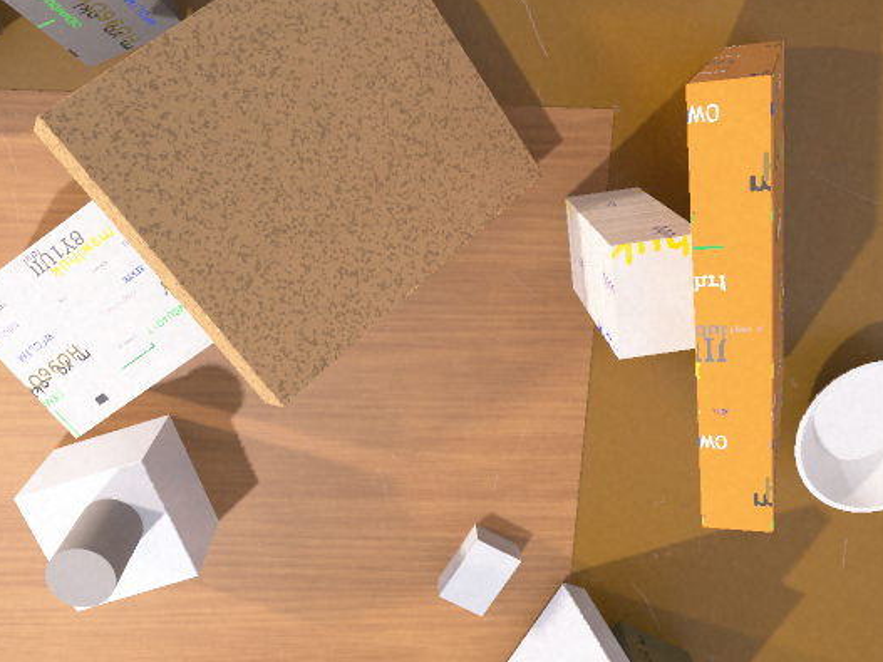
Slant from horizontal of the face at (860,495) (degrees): 58
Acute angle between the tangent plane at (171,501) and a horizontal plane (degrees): 89
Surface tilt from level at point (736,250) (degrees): 23
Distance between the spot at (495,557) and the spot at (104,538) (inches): 7.2
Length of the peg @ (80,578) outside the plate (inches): 1.5
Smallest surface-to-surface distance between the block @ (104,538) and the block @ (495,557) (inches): 4.6
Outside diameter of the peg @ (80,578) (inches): 1.1
